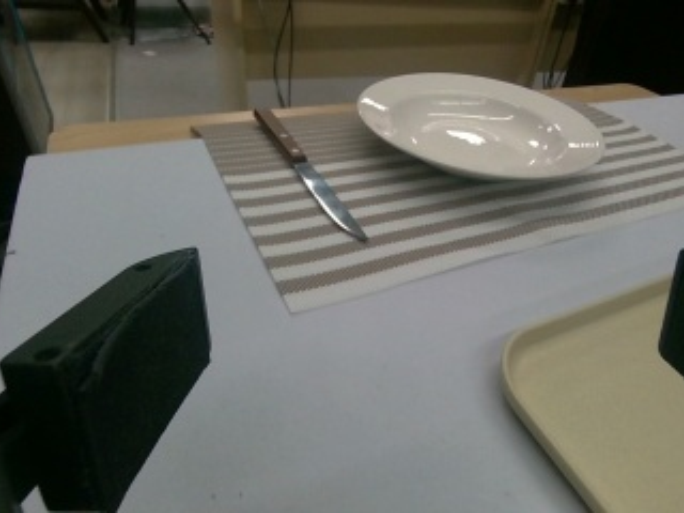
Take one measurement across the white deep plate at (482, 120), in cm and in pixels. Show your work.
Physical size ~ 20.8 cm
Edge pixels: (357, 103), (604, 152)
Apparent size = sqrt((604 - 357)**2 + (152 - 103)**2) = 252 px
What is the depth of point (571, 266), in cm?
31.0
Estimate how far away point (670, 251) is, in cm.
33.8
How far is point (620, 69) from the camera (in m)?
1.339
